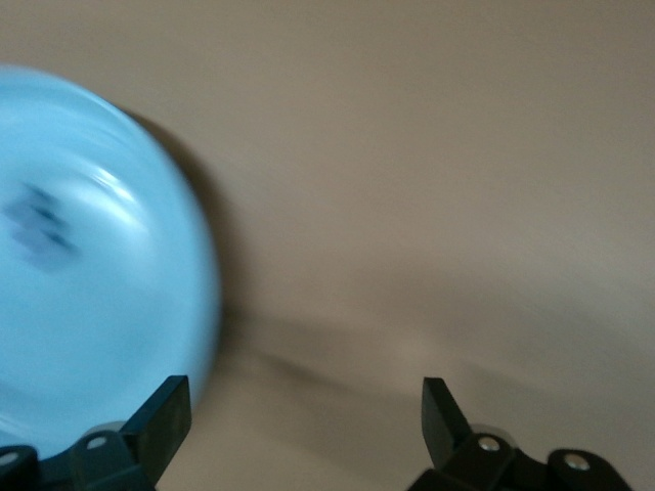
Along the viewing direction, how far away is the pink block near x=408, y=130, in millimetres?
pink block not found
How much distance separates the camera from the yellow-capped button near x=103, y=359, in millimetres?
not in view
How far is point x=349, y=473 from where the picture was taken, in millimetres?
200 mm
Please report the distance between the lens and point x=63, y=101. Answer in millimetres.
187 mm
